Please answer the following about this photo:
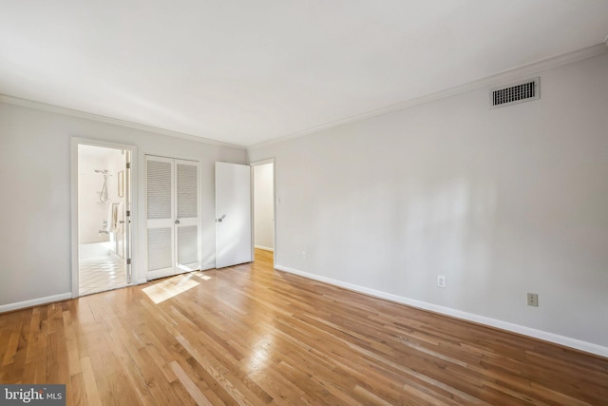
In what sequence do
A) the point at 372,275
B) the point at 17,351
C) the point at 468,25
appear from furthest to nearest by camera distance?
the point at 372,275, the point at 17,351, the point at 468,25

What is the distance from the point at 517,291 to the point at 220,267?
4426 mm

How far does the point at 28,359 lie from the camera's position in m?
1.98

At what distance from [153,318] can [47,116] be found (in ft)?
9.54

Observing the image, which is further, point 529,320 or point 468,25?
point 529,320

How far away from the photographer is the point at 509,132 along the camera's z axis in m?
2.40

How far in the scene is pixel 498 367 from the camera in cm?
189

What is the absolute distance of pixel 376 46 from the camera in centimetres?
198

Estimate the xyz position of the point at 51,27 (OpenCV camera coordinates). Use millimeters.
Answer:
(-1801, -1255, 1734)

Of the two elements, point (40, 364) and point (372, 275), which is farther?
point (372, 275)

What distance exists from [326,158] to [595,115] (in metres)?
2.81

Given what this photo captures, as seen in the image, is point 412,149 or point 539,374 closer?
point 539,374

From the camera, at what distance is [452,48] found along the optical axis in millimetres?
2012

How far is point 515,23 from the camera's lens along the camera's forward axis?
1.73m

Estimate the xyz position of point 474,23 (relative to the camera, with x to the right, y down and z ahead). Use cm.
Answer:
(121, -128, 173)

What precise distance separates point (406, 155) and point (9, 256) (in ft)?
16.2

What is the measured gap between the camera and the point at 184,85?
258 cm

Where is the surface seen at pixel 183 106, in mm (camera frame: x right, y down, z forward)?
(-1537, -1239, 3107)

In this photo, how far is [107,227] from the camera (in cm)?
688

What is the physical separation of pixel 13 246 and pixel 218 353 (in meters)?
2.96

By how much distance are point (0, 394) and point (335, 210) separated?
353cm

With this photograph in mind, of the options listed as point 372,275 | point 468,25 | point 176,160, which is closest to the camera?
point 468,25

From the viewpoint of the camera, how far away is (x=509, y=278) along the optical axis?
2.40 meters
